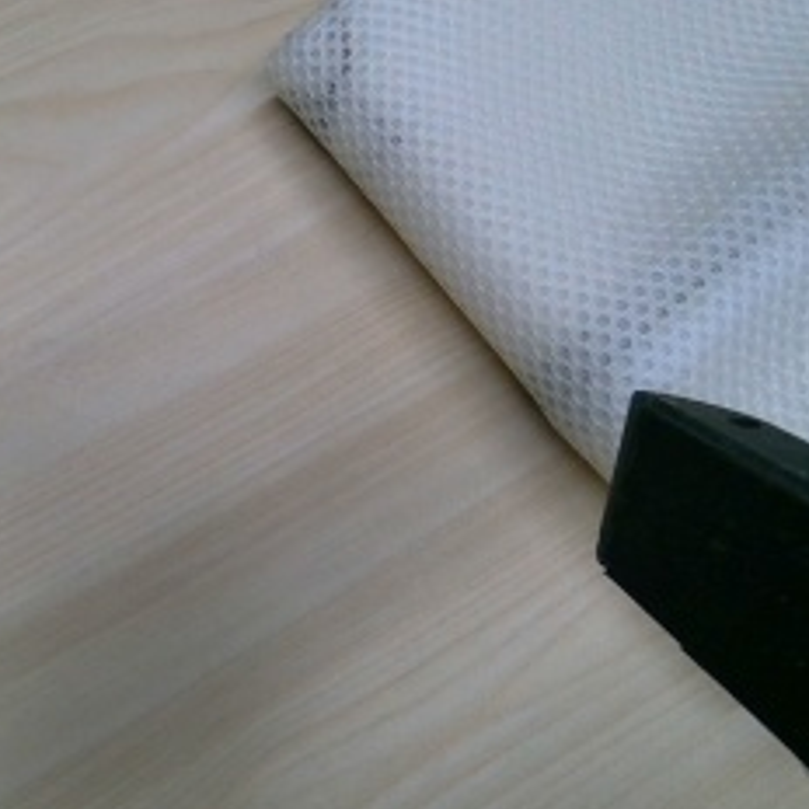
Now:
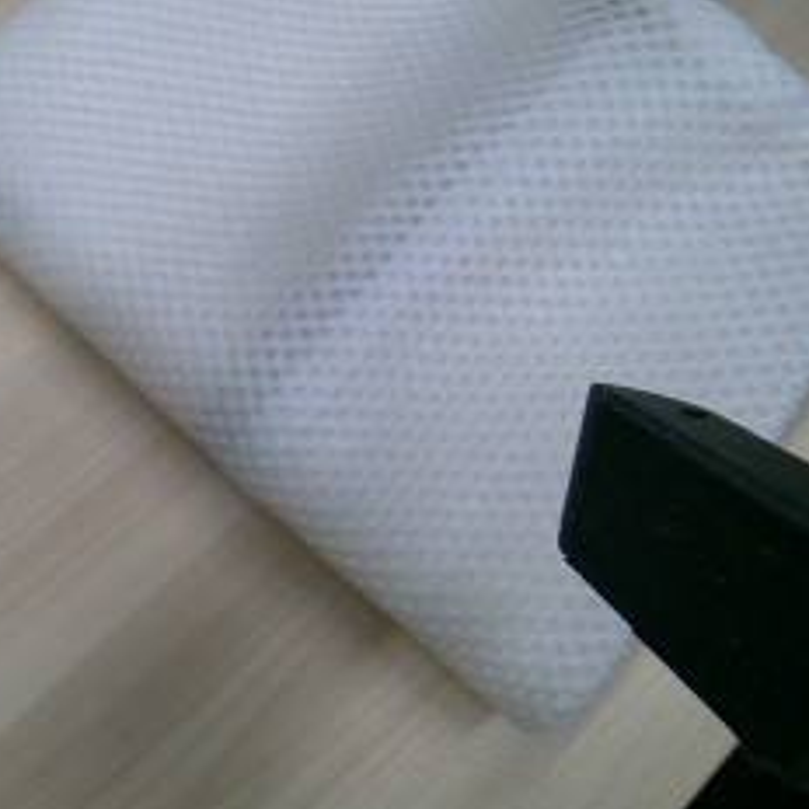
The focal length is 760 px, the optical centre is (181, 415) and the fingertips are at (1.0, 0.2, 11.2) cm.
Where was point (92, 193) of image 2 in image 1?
[468, 124]
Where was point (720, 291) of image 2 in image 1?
out of view
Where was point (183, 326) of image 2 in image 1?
[532, 267]
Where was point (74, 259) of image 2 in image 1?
[428, 185]
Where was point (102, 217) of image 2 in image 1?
[469, 151]
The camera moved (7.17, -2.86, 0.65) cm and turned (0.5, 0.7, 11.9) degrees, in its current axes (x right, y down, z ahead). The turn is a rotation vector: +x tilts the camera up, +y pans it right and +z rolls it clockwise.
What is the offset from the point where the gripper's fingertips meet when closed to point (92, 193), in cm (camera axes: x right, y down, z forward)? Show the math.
Match in image 1: (468, 124)
Lens distortion: small
With the camera's turn undone = (468, 124) rotated by (-0.5, -0.7, -11.9) degrees = (392, 81)
Shift in x = 392 - 92 = 300 px
Pixels from centre = 392 - 181 = 211 px
Depth = (focal length * move right - pixels from centre * move ahead) / shift = (760 * 7.17 - 211 * 0.65) / 300 = (5449.2 - 137.15) / 300 = 5312.05 / 300 = 17.7 cm
Right of the camera = (x - centre x) * depth / focal length = (92 - 181) * 17.7 / 760 = -2.1 cm
Down from the camera = (y - centre y) * depth / focal length = (193 - 415) * 17.7 / 760 = -5.2 cm
Offset = (right, down, depth) - fingertips = (-2.1, -5.2, 17.7) - (1.0, 0.2, 11.2) = (-3.1, -5.4, 6.5) cm
Would the fingertips close on that exact spot? no
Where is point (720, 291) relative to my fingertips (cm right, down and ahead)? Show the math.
Match in image 1: out of view, so can't triangulate
Depth ≈ 16.8 cm
Right of the camera = (x - centre x) * depth / focal length = (720 - 181) * 16.8 / 760 = 11.9 cm
Down from the camera = (y - centre y) * depth / focal length = (291 - 415) * 16.8 / 760 = -2.7 cm
Offset = (right, down, depth) - fingertips = (11.9, -2.7, 16.8) - (1.0, 0.2, 11.2) = (10.9, -2.9, 5.6) cm
Would the fingertips close on that exact spot? no
